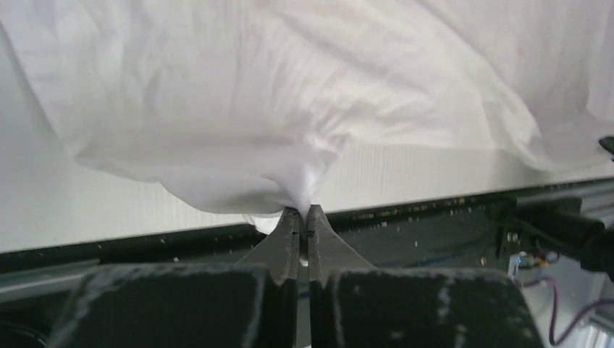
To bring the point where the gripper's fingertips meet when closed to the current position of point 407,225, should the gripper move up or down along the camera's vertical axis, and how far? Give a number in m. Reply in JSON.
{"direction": "down", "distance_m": 0.037}

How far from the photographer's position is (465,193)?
1.213 ft

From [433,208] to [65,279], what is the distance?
1.104ft

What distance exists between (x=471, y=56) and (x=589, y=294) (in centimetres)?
59.0

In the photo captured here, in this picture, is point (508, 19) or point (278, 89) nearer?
point (278, 89)

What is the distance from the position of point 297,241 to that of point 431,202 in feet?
0.933

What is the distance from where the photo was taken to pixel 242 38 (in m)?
0.221

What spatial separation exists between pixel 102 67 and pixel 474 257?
0.440 meters

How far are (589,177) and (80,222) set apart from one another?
67.7 centimetres

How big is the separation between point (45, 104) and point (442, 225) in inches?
14.65

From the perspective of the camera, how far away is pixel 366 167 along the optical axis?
295 millimetres

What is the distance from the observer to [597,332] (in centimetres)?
66.6

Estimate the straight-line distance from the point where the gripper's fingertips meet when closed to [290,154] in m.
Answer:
0.112

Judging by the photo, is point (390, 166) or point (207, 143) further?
point (390, 166)

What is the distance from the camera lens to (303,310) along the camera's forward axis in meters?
0.098

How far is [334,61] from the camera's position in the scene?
25.6 centimetres

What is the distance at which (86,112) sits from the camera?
188 mm

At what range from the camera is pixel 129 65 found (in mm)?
194

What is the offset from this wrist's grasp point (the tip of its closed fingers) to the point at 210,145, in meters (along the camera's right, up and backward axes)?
(-0.071, 0.040, -0.079)

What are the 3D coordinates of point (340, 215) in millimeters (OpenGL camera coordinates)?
(30, -39, -297)

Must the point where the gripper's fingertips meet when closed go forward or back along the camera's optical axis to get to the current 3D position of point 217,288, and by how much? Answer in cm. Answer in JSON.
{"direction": "back", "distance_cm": 11.6}

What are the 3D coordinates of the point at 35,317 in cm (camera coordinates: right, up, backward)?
(-17.4, -9.0, -19.6)

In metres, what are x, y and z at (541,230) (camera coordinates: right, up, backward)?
(0.325, -0.079, -0.432)

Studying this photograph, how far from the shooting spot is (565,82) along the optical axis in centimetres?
41.0

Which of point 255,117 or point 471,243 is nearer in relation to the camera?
point 255,117

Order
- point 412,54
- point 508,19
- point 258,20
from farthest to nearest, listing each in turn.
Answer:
point 508,19 → point 412,54 → point 258,20

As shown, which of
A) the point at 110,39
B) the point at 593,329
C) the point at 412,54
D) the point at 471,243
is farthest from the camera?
the point at 593,329
